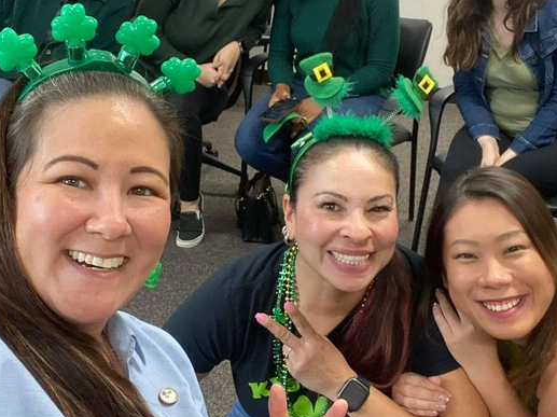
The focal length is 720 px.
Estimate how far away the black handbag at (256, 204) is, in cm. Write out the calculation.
Endpoints: (256, 173), (262, 244)
Physical size ~ 29.1 cm
Size in the image = sqrt((262 - 256)**2 + (244 - 173)**2) = 71 px
Depth = focal length * physical size / size in the image = 720 * 29.1 / 71 = 295.1 cm
